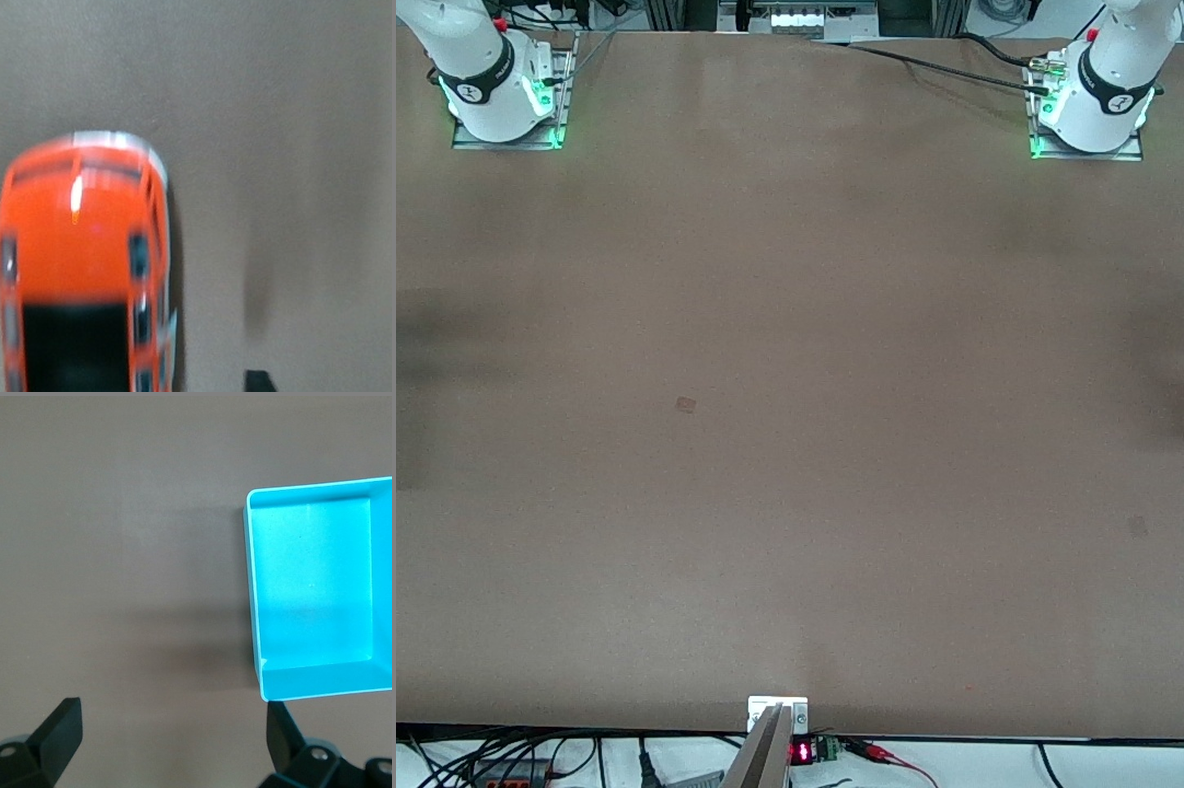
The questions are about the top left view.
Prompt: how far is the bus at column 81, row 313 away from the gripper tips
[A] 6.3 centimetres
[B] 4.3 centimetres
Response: [B] 4.3 centimetres

